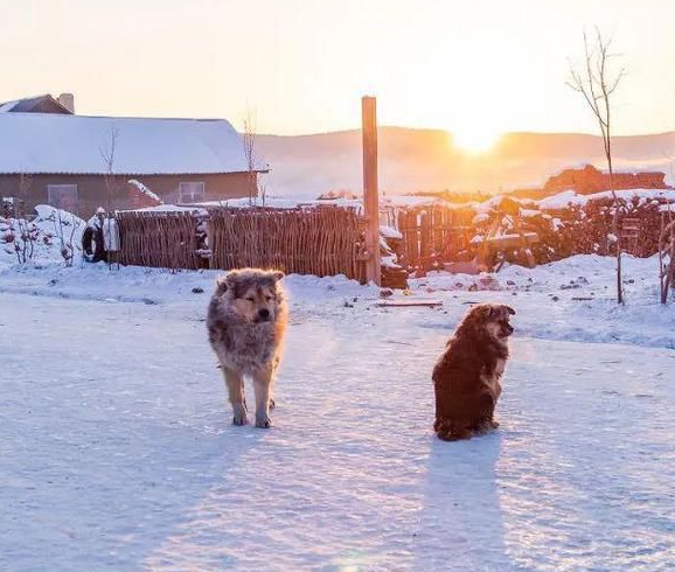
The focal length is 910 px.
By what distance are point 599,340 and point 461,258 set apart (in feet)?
38.0

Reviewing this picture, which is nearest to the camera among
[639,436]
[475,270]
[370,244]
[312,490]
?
[312,490]

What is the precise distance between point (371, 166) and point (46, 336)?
804 cm

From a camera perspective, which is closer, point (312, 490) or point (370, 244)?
point (312, 490)

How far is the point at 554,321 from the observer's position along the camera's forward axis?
1372 cm

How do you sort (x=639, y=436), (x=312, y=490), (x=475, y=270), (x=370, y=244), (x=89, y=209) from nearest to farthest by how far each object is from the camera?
(x=312, y=490) < (x=639, y=436) < (x=370, y=244) < (x=475, y=270) < (x=89, y=209)

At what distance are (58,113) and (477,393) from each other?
2084 inches

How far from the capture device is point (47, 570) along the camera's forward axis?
4.19 metres

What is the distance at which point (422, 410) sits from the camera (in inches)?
302

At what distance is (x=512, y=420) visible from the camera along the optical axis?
7.38 m

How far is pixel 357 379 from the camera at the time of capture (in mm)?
9086

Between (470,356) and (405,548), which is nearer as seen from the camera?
(405,548)

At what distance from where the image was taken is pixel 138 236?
2332cm

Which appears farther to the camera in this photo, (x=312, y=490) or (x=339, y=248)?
(x=339, y=248)

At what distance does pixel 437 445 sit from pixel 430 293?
1167 centimetres

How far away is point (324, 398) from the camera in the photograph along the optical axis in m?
8.16

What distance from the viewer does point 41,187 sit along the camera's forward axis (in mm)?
47575

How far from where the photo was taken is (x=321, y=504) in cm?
515

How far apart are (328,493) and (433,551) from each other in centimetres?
104

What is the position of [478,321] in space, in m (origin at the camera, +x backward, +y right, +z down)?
(-7.04, 1.07, 0.27)

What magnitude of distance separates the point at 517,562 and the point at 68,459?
3.20 m

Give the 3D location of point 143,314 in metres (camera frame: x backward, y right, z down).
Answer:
(-15.37, -3.30, 0.49)

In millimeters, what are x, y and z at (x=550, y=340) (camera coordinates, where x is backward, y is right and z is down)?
(-12357, 2836, 723)
